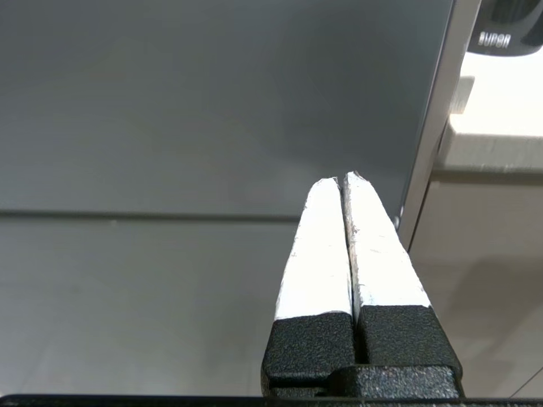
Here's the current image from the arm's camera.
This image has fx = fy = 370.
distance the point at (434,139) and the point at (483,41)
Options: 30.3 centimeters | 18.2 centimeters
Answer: 18.2 centimeters
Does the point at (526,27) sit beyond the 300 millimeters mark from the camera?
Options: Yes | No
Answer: Yes
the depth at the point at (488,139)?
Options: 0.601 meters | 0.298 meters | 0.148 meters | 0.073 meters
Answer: 0.298 meters
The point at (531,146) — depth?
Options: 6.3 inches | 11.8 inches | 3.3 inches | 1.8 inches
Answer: 11.8 inches
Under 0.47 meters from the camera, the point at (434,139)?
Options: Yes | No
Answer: Yes
